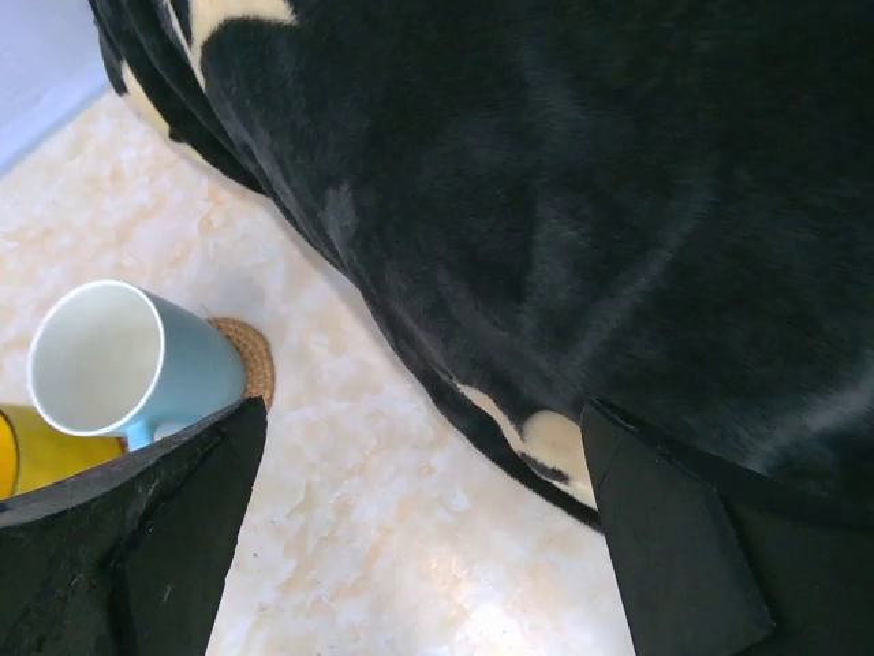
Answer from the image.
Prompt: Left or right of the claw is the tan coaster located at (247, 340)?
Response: left

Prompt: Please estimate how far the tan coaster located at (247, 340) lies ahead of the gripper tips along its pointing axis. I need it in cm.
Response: 16.0 centimetres

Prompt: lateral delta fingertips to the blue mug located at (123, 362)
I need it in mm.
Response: left by 191 millimetres

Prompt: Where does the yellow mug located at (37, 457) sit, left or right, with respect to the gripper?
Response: left

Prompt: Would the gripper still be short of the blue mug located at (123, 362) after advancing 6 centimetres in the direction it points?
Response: yes

